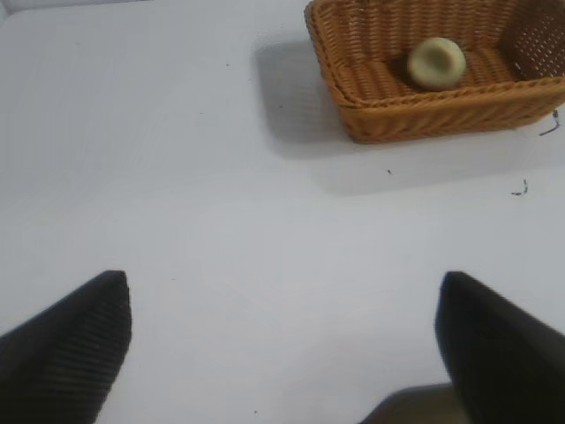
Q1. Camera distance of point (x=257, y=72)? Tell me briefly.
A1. Somewhere near 53.3 cm.

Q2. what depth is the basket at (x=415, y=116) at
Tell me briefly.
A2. Around 40.5 cm.

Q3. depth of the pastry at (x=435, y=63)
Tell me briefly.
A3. Around 48.0 cm.

